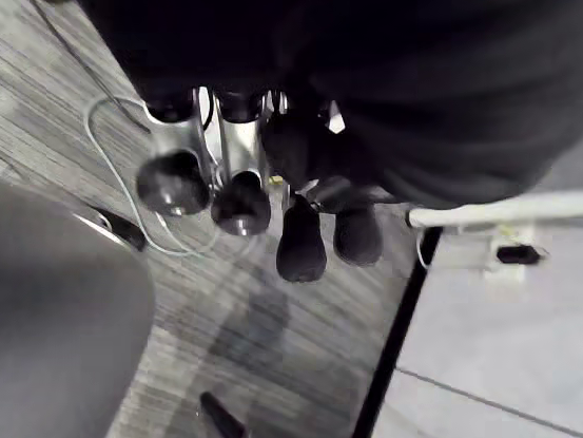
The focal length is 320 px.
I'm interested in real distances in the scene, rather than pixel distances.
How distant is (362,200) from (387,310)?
0.902 meters

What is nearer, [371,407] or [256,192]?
[256,192]

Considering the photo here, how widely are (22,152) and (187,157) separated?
0.553 meters

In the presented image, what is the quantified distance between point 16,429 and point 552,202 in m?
0.951

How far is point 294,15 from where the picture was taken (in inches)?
2.18

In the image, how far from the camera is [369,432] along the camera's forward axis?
762mm

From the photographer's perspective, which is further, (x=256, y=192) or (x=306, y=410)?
(x=306, y=410)

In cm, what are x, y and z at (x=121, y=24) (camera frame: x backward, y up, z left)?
(-6.5, 3.9, 3.4)

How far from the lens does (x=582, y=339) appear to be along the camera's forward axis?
57.2cm

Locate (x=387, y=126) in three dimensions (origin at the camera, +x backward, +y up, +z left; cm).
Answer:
(-6.2, 1.8, -1.8)

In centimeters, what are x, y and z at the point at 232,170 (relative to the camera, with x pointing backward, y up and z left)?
(-12.1, 1.8, 2.2)

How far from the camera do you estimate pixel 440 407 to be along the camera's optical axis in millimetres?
680

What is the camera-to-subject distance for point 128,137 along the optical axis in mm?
586

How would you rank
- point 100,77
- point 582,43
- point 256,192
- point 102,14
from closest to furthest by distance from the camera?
point 582,43
point 102,14
point 256,192
point 100,77

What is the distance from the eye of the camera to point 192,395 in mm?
594

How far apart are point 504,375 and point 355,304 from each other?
34.1 cm

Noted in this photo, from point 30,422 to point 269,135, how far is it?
11.7cm

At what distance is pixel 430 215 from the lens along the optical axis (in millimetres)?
944

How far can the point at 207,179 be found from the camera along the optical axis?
11.6cm

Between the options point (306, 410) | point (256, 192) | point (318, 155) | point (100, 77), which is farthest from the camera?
point (306, 410)

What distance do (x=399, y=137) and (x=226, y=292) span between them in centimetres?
63.7

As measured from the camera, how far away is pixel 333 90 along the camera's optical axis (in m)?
0.064
